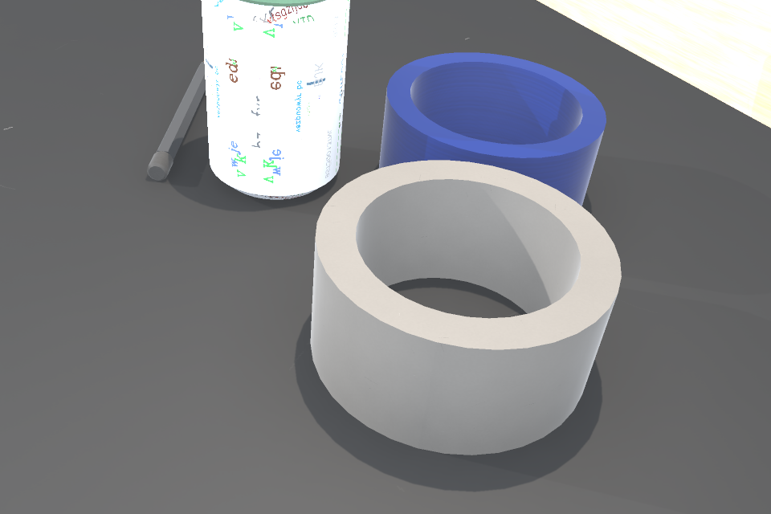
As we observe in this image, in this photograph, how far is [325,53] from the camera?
0.327m

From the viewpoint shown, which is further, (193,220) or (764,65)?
(764,65)

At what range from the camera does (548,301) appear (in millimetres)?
305

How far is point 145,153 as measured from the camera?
1.270 feet

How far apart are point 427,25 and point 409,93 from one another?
20.2cm

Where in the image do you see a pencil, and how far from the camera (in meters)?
(177, 127), 0.392 meters

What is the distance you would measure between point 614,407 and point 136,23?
1.221 feet

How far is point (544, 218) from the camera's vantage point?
296mm

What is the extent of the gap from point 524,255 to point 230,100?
13.5 centimetres

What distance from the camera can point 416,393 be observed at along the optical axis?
0.821 feet

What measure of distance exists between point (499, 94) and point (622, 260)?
103mm

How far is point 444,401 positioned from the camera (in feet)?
0.818

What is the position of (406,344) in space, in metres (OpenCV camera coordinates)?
(0.006, 0.026, 0.240)

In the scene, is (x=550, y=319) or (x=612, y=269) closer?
(x=550, y=319)

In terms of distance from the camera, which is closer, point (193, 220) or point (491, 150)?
point (491, 150)

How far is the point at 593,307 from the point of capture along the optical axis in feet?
0.831

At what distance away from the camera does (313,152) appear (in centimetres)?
35.3

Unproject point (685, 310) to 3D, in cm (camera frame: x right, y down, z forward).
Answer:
(12.2, 2.2, 33.2)
